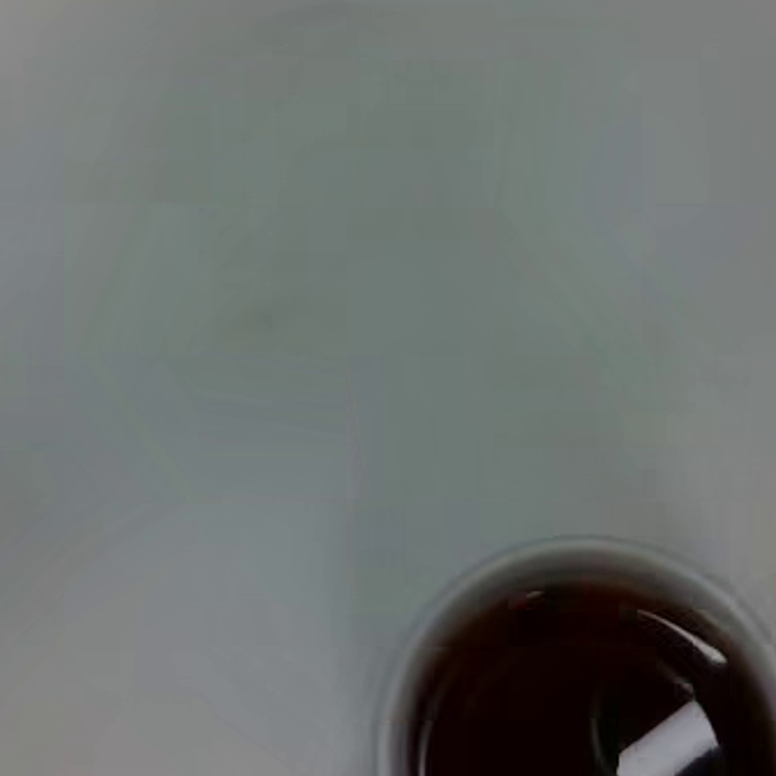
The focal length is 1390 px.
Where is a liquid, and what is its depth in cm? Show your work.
Location: (562, 666)
Edges: (414, 725), (772, 725)
Size in the image = 772 - 414 = 358 px
True size ≈ 8.3 cm
Distance from the camera = focal length * true size / size in the image = 1390 * 8.3 / 358 = 32.2 cm
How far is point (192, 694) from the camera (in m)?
0.35
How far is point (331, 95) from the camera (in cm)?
40.5
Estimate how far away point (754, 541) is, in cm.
34.6
